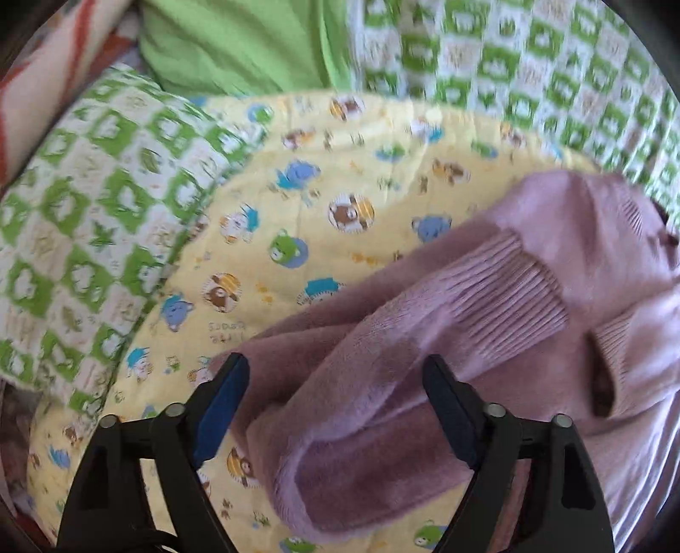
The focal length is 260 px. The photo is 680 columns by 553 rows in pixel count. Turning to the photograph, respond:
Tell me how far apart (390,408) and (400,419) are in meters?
0.010

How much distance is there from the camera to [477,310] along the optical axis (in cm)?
11.6

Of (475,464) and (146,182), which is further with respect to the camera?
(146,182)

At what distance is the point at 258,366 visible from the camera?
0.412ft

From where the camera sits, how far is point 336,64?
0.182 meters

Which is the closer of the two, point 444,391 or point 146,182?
point 444,391

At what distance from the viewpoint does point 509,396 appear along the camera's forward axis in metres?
0.105

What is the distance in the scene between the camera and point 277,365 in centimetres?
12.5

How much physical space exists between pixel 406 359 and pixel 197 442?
88mm

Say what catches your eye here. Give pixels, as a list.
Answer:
- ribbed cuff (519,281)
- plain green pillow (238,43)
- sweater (489,323)

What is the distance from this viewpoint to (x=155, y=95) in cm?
15.6

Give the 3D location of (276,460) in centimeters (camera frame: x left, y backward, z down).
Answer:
(2.6, -9.3, 7.7)

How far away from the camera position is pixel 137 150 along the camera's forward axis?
0.168 meters

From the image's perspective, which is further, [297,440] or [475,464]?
[297,440]

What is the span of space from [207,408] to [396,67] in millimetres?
270

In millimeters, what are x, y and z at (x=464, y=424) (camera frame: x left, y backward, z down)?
(-40, -65, 43)

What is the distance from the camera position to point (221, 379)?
0.274ft

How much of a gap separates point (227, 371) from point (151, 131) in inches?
9.45
